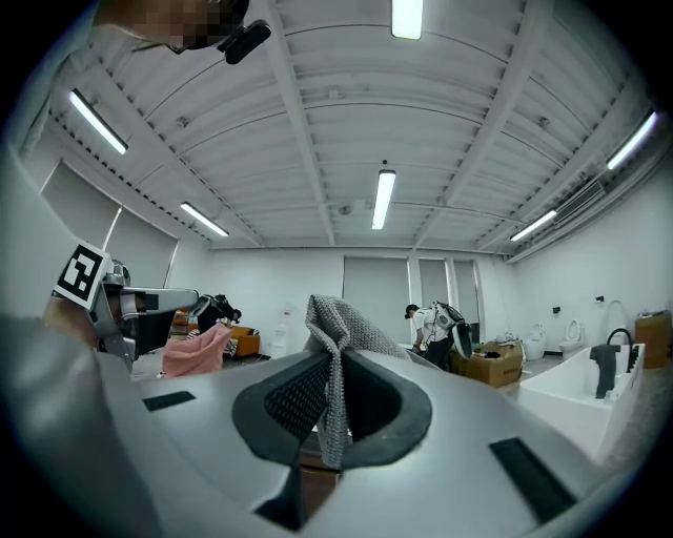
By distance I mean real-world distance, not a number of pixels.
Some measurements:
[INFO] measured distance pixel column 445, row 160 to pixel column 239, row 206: 3.34 meters
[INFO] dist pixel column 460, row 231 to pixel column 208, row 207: 5.11 meters
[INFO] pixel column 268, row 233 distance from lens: 3.55 meters
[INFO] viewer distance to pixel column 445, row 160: 1.47 meters
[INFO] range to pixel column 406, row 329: 3.16 meters
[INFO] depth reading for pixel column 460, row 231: 2.88 meters
